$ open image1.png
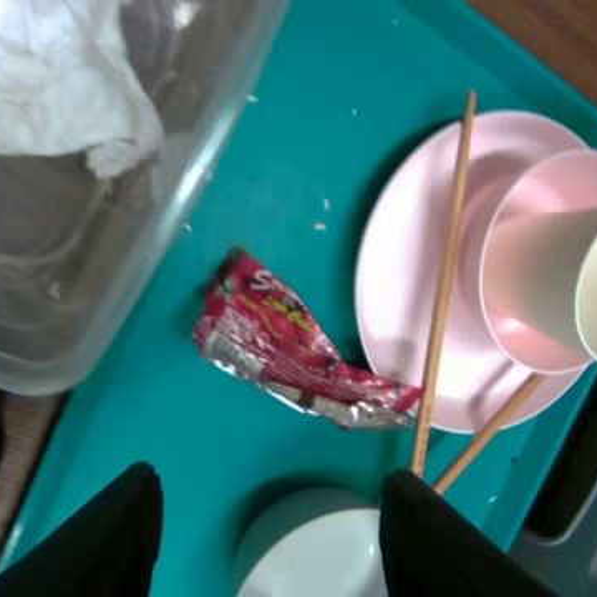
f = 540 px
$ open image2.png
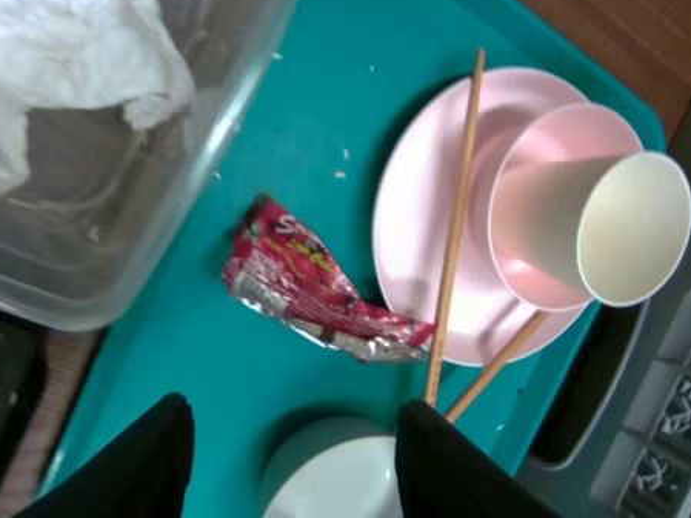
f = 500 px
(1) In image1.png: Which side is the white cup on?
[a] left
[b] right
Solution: [b]
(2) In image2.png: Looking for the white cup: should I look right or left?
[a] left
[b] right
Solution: [b]
